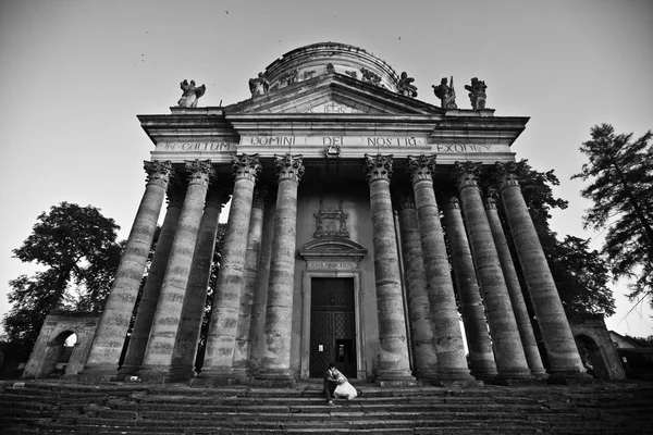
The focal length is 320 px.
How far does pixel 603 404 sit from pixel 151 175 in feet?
62.3

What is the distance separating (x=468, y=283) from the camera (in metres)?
15.2

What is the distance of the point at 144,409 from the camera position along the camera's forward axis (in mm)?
8156

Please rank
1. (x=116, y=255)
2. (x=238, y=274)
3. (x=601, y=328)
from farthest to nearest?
(x=116, y=255) > (x=601, y=328) > (x=238, y=274)

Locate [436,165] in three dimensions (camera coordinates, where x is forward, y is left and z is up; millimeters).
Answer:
(16094, -5566, 2605)

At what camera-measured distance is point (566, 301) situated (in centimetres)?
2161

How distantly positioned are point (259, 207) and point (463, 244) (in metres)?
10.7

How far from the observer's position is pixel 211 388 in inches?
395

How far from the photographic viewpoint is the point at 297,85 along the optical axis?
16.6 meters

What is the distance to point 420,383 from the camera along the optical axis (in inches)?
444

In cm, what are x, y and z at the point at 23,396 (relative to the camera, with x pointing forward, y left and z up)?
(926, 879, -519)

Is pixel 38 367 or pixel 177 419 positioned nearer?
pixel 177 419

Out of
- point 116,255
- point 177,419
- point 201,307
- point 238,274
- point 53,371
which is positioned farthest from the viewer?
point 116,255

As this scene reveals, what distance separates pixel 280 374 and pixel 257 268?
584 centimetres

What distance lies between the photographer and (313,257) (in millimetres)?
16375

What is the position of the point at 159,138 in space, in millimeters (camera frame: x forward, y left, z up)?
(16297, 8524, 4026)

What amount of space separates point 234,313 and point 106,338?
4992 millimetres

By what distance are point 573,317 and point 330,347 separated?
1719cm

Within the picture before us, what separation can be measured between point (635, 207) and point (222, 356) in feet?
73.9

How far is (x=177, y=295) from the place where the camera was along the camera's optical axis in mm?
13195

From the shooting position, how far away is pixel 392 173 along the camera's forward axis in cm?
1552
